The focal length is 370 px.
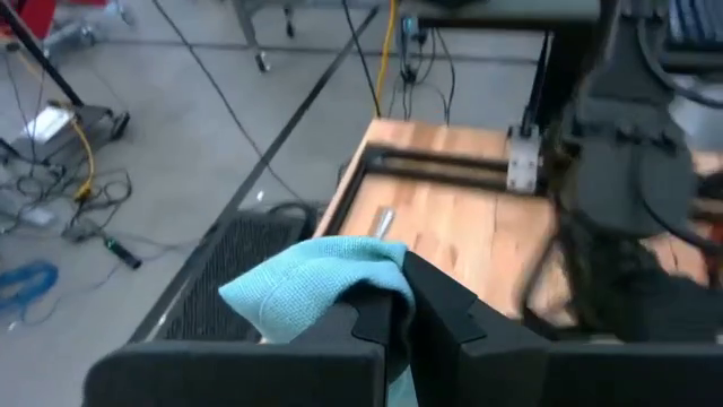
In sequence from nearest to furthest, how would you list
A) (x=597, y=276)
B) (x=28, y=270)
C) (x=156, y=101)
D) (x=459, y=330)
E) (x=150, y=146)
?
(x=459, y=330) < (x=597, y=276) < (x=28, y=270) < (x=150, y=146) < (x=156, y=101)

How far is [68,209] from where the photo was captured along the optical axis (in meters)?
2.005

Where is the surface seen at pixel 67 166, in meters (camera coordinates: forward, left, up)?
(2.226, 1.830, 0.248)

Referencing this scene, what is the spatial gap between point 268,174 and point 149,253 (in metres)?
0.705

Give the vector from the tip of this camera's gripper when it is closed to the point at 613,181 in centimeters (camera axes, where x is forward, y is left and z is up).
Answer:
(11.1, -14.2, 3.5)

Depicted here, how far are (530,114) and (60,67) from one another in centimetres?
401.8

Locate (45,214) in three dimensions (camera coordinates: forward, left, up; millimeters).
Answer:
(1963, 1731, -39)

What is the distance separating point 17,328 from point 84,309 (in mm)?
272

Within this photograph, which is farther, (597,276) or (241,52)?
(241,52)

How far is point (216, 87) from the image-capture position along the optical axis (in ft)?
8.893

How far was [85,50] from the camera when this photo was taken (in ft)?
11.101

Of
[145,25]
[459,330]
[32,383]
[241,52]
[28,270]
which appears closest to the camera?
[459,330]

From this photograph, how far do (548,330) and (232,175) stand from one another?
6.573ft

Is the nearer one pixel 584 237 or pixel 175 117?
pixel 584 237

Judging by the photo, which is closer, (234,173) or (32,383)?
(32,383)

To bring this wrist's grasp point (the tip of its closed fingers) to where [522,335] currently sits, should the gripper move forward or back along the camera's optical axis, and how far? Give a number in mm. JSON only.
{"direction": "back", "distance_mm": 50}

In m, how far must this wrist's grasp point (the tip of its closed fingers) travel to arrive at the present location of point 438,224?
0.577

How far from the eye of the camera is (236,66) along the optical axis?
2.908 meters

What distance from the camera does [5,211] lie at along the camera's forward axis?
1.980 m

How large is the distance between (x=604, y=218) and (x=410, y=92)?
2.335m

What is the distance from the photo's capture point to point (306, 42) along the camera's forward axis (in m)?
3.019

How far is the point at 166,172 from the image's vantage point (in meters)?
2.132

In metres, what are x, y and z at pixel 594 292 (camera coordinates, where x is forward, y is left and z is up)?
(0.269, -0.170, -0.063)

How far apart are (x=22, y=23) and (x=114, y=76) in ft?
2.601

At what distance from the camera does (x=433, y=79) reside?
2488 millimetres

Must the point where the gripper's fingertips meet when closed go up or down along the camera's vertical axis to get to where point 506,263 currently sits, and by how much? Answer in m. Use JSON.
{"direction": "down", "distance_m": 0.075}

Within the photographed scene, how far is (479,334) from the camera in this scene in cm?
6.0
